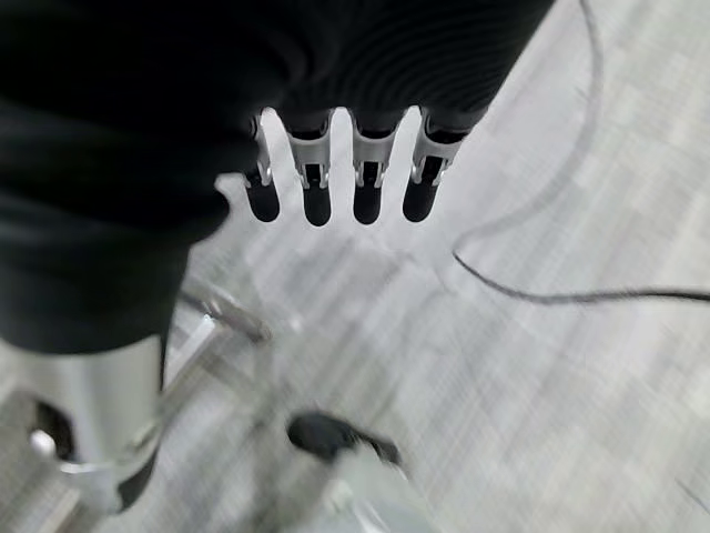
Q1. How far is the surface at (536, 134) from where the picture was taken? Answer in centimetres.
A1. 71.6 centimetres.

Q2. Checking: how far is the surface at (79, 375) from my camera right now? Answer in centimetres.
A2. 8.9 centimetres.

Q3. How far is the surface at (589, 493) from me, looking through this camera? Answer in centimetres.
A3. 56.8 centimetres.

